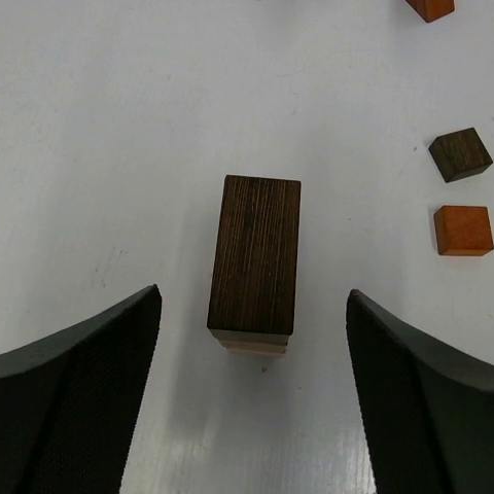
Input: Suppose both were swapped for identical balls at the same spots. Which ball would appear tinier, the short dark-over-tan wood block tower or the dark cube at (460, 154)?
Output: the dark cube
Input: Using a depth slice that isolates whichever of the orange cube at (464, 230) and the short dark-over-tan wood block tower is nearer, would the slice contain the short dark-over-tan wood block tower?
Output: yes
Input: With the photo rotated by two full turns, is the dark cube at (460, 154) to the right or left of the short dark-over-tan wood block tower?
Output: right
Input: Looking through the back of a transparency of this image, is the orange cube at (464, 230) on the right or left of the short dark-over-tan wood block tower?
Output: left
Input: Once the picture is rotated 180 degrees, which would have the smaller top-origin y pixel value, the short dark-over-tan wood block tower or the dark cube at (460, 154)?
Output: the short dark-over-tan wood block tower
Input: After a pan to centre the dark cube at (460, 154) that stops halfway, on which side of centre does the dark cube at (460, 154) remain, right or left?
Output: right
